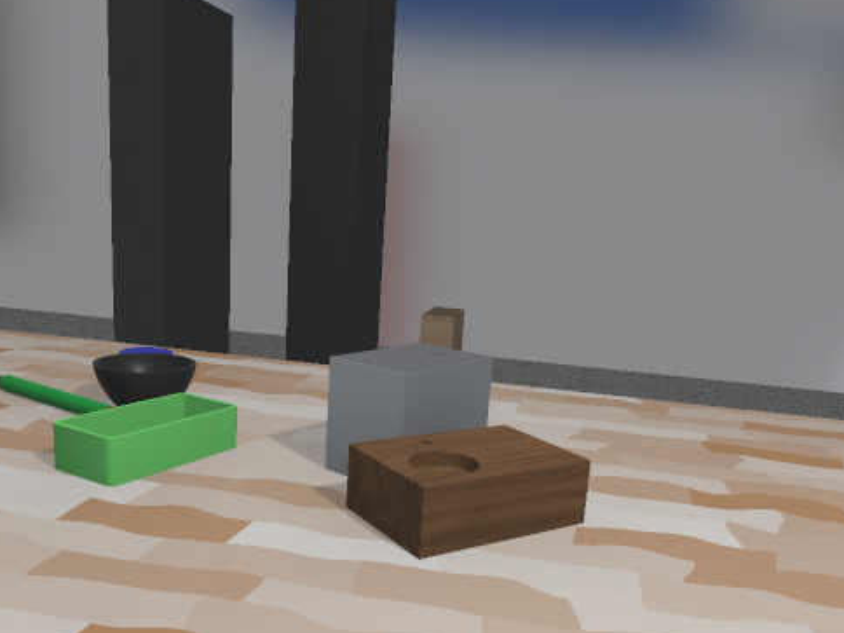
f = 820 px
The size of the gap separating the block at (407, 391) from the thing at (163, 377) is 5 in.
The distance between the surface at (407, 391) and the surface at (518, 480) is 3 in.
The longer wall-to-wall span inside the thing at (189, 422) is 3 in.
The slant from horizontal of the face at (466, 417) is 90°.
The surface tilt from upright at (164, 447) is 0°.
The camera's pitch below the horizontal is 8°.
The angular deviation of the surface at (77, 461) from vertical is 0°.
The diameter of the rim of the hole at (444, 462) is 1 in.
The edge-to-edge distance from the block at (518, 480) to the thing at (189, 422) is 4 in.
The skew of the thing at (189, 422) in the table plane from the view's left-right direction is 60°.
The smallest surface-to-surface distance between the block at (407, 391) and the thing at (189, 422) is 2 in.
